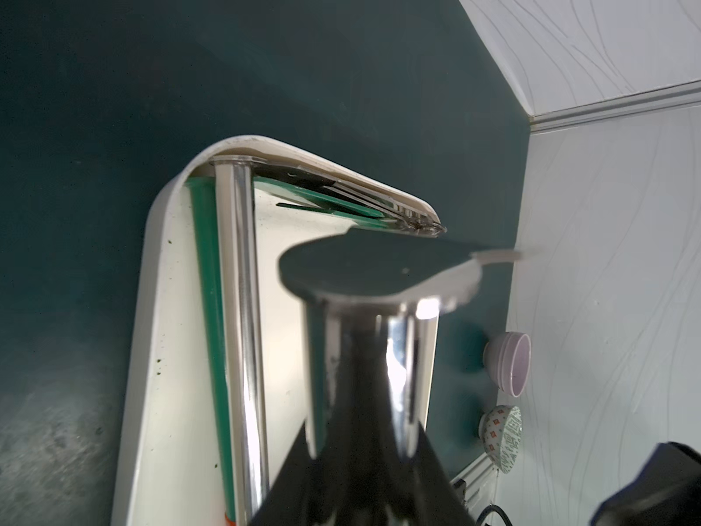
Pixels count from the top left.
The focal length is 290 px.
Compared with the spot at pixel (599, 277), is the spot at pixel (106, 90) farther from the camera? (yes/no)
No.
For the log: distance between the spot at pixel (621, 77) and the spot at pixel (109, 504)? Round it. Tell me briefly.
About 34 inches.
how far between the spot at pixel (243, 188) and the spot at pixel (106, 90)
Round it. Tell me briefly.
4 inches or so.
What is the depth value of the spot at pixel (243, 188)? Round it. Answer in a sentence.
The depth is 7 inches.
